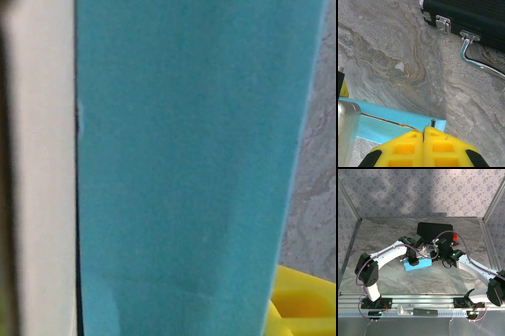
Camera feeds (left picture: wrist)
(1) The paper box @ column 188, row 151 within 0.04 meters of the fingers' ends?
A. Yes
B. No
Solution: B.
